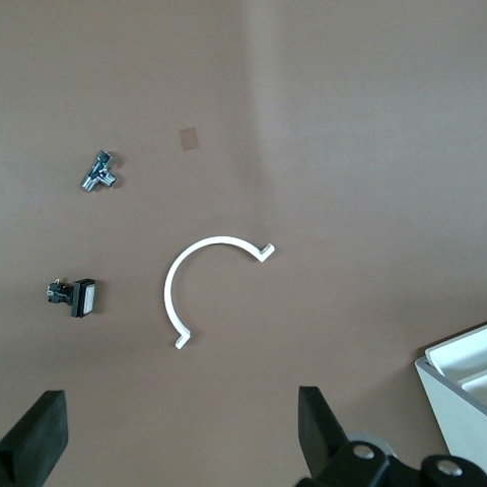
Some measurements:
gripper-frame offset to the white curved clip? right by 0.6 inches / up by 1.5 inches / forward by 15.8 inches
